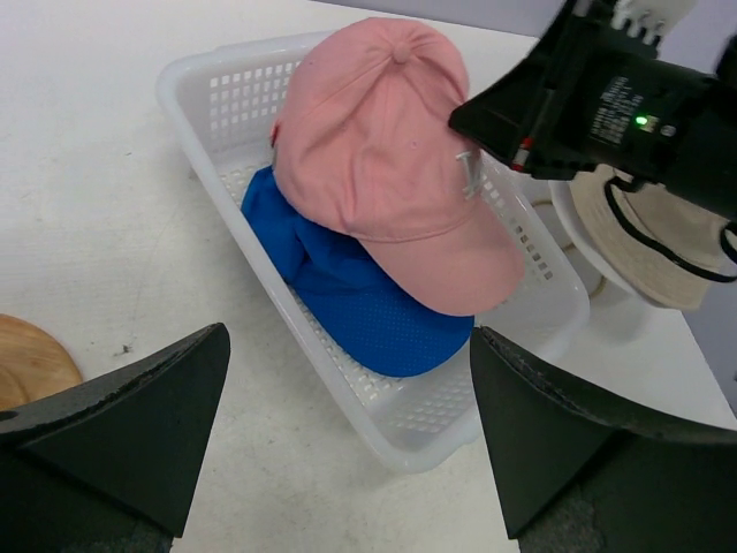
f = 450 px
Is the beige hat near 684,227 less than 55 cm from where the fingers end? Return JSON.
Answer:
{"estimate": true}
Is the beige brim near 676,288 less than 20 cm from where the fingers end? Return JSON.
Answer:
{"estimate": false}
